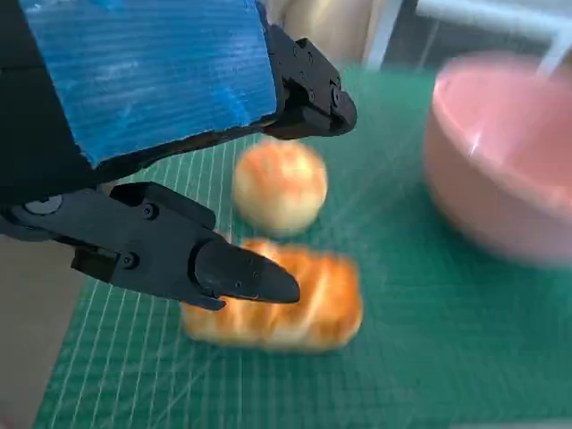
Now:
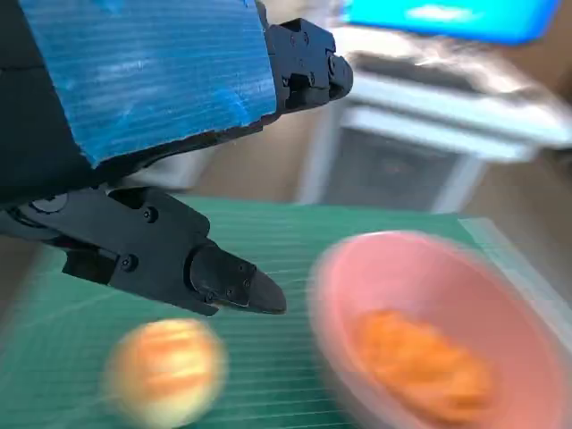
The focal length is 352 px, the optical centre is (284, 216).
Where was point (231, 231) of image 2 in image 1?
hidden
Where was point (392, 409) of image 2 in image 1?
[519, 190]
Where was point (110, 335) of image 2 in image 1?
[205, 163]
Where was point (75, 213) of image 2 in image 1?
on the gripper
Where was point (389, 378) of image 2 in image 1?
hidden
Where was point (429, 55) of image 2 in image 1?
out of view
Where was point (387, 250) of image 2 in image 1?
[489, 79]
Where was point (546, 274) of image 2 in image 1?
out of view
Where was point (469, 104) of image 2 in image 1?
out of view
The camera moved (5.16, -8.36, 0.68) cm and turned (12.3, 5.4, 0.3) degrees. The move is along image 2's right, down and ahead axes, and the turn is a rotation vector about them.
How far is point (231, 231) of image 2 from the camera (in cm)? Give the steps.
In image 1: hidden, so can't triangulate
Estimated depth ≈ 44.2 cm
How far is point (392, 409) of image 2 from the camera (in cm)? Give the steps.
In image 1: (519, 190)
Lens distortion: small
Without the rotation = (519, 190) rotated by (-12.3, -5.4, -0.3) degrees = (475, 264)
Disparity in y = 264 - 409 = -145 px
Pixels from centre = 264 - 216 = 48 px
Depth = (focal length * move down - pixels from centre * move ahead) / disparity = (352 * (-8.36) - 48 * 0.68) / (-145) = (-2942.72 - 32.64) / (-145) = -2975.36 / (-145) = 20.5 cm
